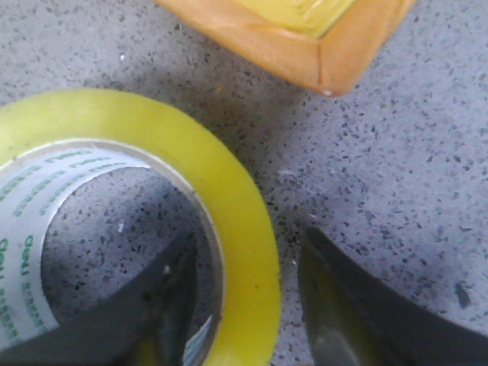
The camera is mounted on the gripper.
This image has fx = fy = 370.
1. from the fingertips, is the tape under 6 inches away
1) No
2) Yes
2
